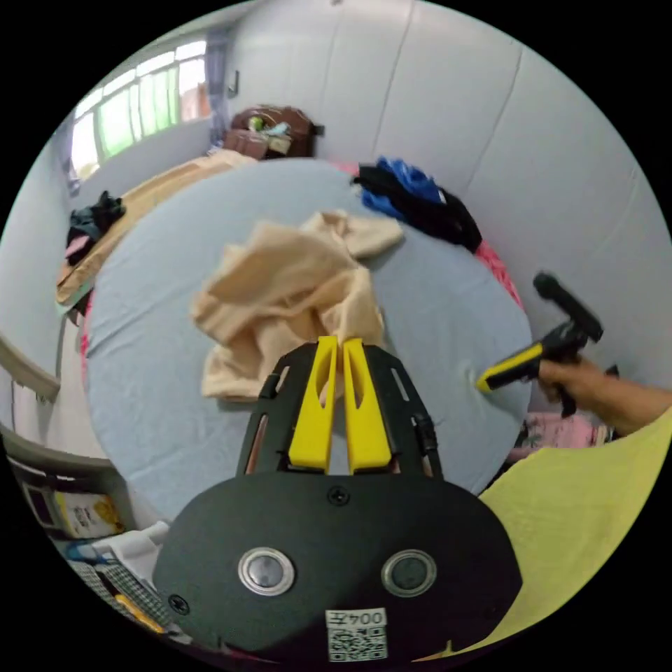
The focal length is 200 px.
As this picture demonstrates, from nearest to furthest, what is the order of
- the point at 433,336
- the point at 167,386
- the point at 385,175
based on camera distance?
the point at 167,386
the point at 433,336
the point at 385,175

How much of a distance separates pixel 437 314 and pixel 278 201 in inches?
24.19

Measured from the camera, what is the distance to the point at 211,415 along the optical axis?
0.870 feet

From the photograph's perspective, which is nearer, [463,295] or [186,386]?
[186,386]

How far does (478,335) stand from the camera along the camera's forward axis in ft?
1.413

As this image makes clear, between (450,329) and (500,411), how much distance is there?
23.1 cm

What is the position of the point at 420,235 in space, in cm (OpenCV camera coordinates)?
(27.9, -37.7, 60.0)

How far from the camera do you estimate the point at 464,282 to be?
52.3cm

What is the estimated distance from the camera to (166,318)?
319 mm

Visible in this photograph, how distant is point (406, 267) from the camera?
1.604ft

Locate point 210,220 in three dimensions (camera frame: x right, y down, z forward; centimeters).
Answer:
(-41.3, -38.9, 47.6)

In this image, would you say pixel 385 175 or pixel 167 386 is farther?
pixel 385 175

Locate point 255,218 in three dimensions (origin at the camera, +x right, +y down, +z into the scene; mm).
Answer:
(-257, -380, 498)

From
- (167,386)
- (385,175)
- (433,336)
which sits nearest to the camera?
(167,386)

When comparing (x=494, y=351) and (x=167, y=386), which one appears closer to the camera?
(x=167, y=386)

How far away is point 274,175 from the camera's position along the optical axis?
67.7cm

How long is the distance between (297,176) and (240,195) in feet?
0.980

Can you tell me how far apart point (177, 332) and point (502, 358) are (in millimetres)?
759

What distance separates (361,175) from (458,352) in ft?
2.519

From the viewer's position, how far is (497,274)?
0.620m

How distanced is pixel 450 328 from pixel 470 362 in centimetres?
9.1

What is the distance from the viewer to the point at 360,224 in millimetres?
525

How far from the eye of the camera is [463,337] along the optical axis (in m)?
0.417
